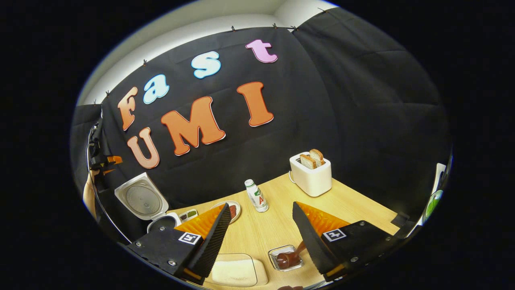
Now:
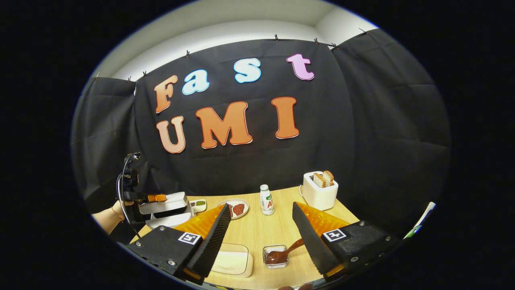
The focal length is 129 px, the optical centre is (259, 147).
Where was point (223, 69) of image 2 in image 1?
[181, 68]
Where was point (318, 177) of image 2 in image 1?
[306, 158]
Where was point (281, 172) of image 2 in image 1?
[264, 162]
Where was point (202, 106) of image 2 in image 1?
[165, 111]
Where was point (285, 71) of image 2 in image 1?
[246, 57]
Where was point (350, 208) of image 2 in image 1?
[351, 185]
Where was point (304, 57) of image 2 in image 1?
[264, 42]
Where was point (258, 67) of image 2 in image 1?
[217, 59]
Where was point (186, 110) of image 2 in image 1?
[151, 120]
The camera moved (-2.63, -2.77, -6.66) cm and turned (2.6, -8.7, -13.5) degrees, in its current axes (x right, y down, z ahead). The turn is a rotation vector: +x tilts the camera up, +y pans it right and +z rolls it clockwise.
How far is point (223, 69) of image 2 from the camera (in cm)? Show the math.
Match in image 1: (181, 68)
Lens distortion: too large to triangulate
Depth by eye ≈ 72.9 cm
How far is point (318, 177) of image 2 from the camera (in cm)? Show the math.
Match in image 1: (306, 158)
Lens distortion: too large to triangulate
Depth by eye ≈ 53.0 cm
